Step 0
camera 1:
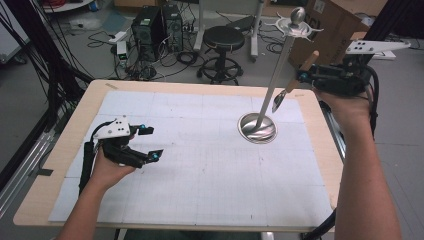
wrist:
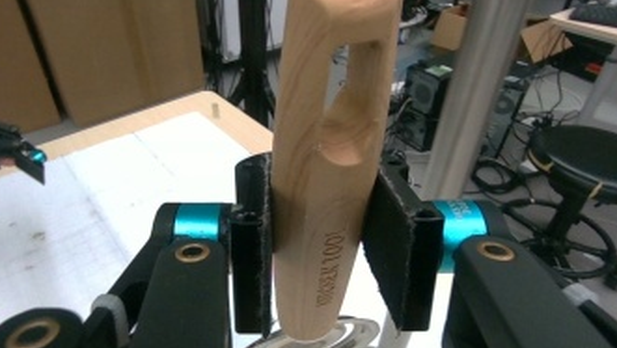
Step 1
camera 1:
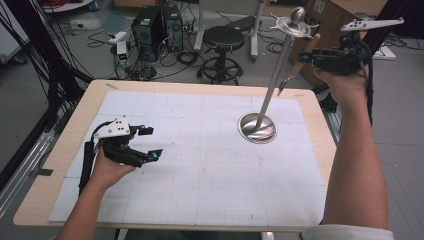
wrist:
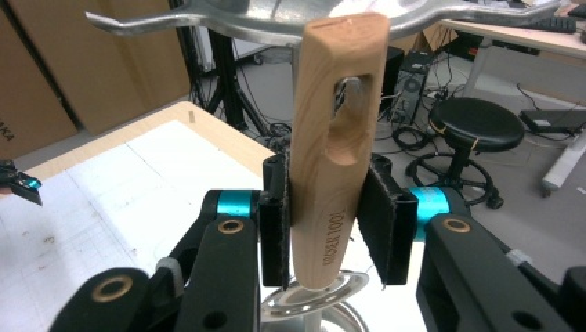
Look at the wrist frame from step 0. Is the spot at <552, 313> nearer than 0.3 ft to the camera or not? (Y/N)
Y.
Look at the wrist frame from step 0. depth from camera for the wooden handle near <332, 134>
0.3 ft.
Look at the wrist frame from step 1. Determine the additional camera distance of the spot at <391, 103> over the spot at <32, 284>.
4.4 ft.
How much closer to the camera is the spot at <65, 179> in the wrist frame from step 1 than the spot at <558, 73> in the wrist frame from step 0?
6.6 ft.
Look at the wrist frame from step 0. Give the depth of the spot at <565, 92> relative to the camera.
8.0 ft.
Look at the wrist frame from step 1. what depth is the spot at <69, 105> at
5.7 ft.
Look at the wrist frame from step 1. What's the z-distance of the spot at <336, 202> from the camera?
0.3 ft.
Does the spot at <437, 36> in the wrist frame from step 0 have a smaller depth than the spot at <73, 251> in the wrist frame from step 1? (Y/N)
N.
